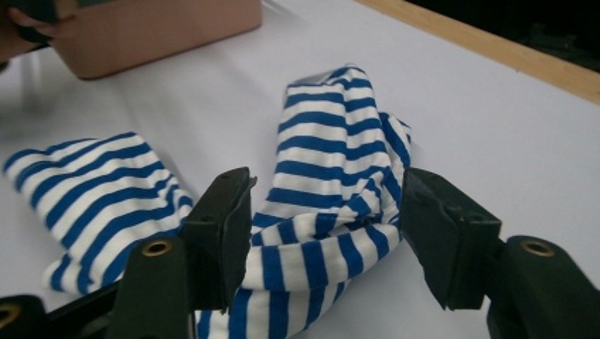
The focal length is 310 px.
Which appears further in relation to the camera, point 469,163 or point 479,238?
point 469,163

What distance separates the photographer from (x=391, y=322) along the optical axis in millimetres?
165

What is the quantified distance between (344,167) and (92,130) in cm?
24.6

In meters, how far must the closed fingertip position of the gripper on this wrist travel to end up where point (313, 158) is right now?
0.088

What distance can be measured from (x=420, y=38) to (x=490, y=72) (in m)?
0.097

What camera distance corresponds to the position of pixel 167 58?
37.7cm

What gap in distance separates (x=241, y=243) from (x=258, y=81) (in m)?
0.276

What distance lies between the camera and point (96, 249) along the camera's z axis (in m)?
0.165

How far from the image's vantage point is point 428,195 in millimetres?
84

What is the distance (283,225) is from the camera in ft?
0.532

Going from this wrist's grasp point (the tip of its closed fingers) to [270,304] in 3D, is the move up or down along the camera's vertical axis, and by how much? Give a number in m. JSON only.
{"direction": "down", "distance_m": 0.057}

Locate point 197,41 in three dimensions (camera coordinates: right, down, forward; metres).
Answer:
(-0.127, -0.159, 0.380)

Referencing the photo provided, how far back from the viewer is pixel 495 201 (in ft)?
0.697

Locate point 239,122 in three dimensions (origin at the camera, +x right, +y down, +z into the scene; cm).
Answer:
(-5.6, -4.4, 28.7)

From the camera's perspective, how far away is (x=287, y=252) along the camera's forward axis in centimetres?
14.5

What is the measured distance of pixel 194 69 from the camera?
356 mm

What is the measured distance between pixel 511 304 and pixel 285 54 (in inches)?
14.03

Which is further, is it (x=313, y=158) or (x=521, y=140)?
(x=521, y=140)

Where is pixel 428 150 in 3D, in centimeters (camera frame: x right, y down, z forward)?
(10.4, -1.5, 25.0)

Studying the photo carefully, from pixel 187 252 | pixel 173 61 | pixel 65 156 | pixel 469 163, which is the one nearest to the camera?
pixel 187 252

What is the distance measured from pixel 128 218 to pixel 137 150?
0.213ft

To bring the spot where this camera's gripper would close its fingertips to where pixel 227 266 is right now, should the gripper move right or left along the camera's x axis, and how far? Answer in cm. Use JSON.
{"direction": "left", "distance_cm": 2.6}

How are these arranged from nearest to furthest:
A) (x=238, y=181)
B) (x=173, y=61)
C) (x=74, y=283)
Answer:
(x=238, y=181)
(x=74, y=283)
(x=173, y=61)

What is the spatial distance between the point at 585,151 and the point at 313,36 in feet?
1.002

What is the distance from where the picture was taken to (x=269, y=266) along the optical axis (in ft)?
0.464

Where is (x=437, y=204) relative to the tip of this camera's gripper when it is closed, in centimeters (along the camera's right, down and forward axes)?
(2.7, 0.2, -3.3)

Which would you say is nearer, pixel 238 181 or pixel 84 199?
pixel 238 181
